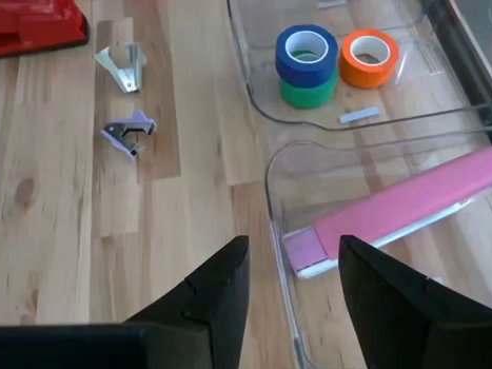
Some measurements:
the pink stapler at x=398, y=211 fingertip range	164 millimeters.
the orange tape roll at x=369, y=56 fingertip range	341 millimeters.
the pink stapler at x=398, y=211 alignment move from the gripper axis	Right by 85 millimeters; down by 46 millimeters.
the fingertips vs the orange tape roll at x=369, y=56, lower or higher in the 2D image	Lower.
